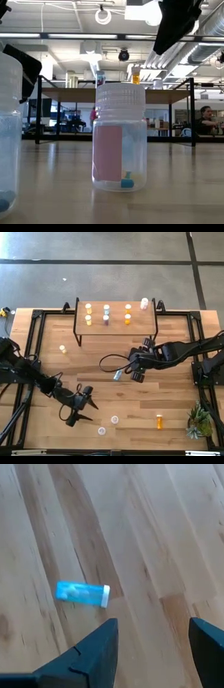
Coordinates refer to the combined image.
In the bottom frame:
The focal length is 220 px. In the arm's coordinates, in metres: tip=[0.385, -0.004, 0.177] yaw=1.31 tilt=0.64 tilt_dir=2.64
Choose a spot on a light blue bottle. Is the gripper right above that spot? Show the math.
Light blue bottle: at (82, 593)
Where the gripper would land: (119, 639)
Gap right in the picture ≈ -0.048 m
Gap up in the picture ≈ 0.056 m
Picture right, in the arm's axes = (cos(yaw), sin(yaw)) = (cos(1.31), sin(1.31)) = (0.258, 0.966)
Picture up, in the arm's axes = (-sin(yaw), cos(yaw)) = (-0.966, 0.258)
Move = gap right * picture right + gap up * picture up = -0.048 * (0.258, 0.966) + 0.056 * (-0.966, 0.258) = (-0.066, -0.032) m
Target = tip + move = (0.385, -0.004) + (-0.066, -0.032) = (0.319, -0.036) m
Distance to move = sqrt((-0.066)^2 + (-0.032)^2) = 0.073 m
Lined up (within 0.02 m)? 0.073 >= 0.02, so no
